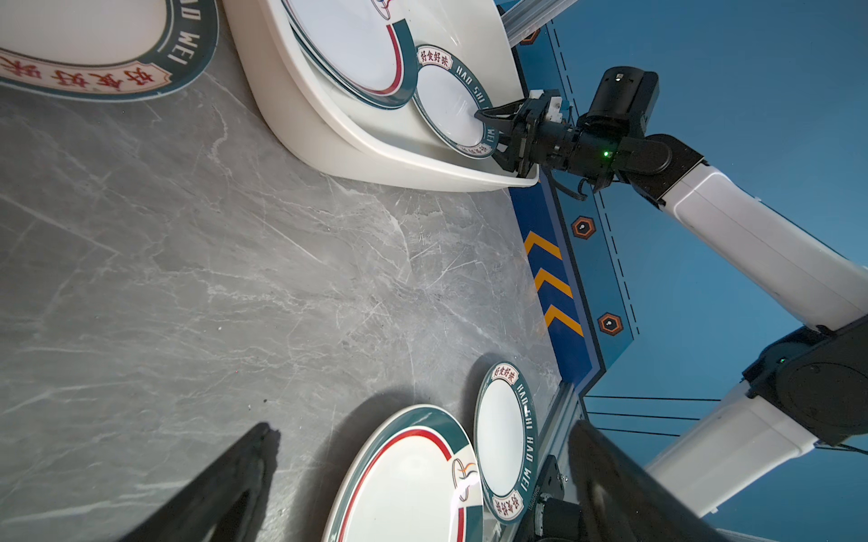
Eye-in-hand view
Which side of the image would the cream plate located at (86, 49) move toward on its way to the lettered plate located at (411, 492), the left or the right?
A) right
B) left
A)
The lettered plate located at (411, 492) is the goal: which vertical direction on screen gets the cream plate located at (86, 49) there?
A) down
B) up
A)
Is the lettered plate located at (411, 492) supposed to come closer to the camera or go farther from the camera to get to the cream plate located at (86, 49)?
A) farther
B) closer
B)
